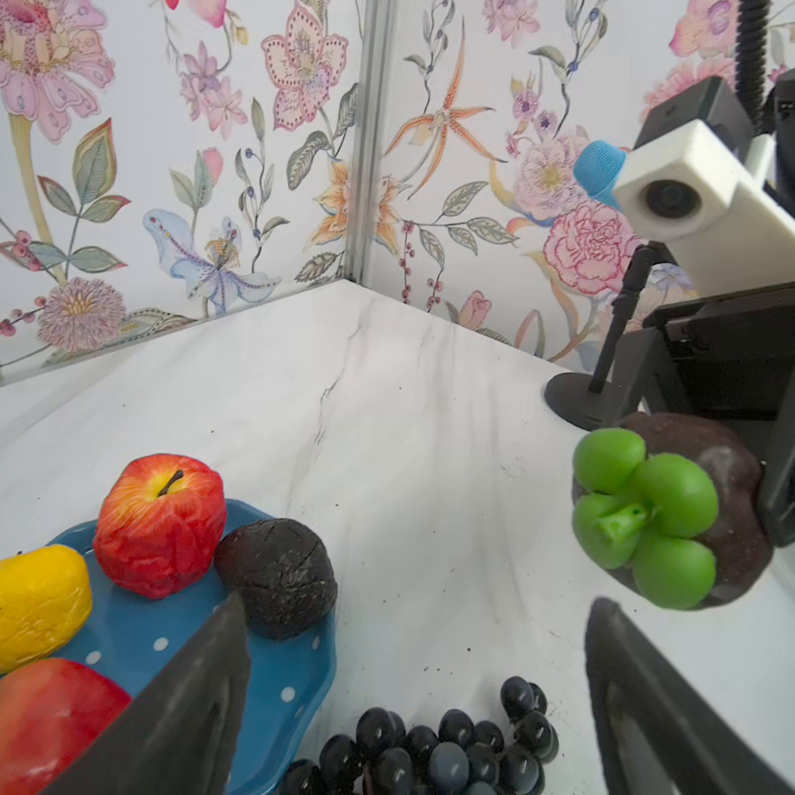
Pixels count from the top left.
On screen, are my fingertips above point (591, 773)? Yes.
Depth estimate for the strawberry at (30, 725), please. The camera is 0.186 m from the strawberry at (30, 725).
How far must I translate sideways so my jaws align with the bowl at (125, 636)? 0.163 m left, approximately.
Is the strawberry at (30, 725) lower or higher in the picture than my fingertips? In the picture, the strawberry at (30, 725) appears lower than the fingertips.
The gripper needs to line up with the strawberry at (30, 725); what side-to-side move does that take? Estimate: 0.151 m left.
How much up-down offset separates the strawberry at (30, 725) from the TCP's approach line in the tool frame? Target offset 0.116 m down.
